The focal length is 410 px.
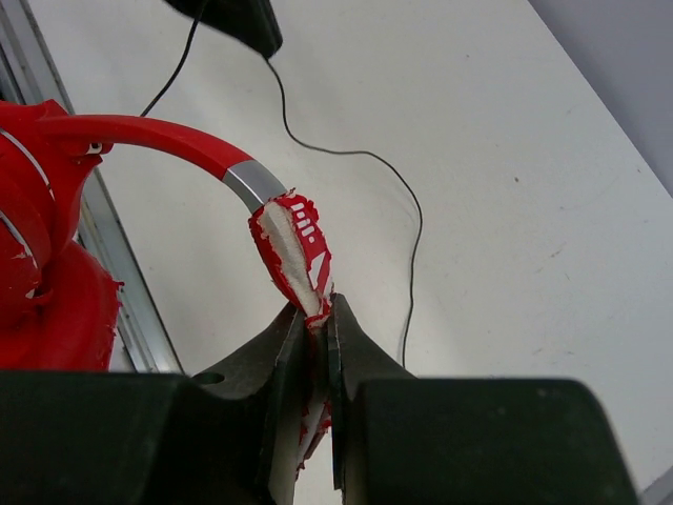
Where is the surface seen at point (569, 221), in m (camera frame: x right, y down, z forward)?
(0.317, -0.051, 0.557)

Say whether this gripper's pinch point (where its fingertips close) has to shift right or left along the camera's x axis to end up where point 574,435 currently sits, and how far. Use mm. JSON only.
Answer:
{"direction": "right", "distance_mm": 25}

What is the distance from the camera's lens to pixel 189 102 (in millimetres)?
513

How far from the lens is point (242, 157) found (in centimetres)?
12.4

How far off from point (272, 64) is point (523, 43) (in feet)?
1.30

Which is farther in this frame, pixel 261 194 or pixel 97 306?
pixel 97 306

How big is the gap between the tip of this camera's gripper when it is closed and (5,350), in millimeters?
121

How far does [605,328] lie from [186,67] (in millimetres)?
631

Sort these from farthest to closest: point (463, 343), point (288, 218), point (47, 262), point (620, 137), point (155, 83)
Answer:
point (620, 137) > point (155, 83) > point (463, 343) > point (47, 262) > point (288, 218)

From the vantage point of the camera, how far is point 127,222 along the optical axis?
0.45 m

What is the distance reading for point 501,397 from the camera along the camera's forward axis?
0.04 m

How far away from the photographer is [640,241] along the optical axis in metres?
0.57

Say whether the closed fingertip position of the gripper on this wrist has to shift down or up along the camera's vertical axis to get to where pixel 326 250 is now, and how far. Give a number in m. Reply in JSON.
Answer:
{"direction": "up", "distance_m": 0.019}

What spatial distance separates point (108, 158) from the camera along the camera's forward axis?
0.47 metres

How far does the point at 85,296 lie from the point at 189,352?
269 millimetres

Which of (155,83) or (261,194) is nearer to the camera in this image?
(261,194)

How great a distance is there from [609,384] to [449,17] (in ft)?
1.86

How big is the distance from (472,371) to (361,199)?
24.3 cm

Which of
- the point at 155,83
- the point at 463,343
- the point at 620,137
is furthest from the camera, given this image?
the point at 620,137

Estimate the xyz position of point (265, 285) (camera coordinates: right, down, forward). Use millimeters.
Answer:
(-80, 30, 461)

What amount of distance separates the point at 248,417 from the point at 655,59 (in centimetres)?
73.4

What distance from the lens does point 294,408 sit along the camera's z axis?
0.10 meters

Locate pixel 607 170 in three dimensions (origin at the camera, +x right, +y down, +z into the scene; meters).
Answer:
(0.394, -0.128, 0.594)

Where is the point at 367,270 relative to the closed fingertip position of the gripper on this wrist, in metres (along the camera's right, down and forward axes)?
(0.043, -0.002, 0.338)

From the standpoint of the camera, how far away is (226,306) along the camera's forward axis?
448mm

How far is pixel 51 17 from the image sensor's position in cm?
51.5

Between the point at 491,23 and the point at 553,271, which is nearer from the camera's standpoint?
the point at 553,271
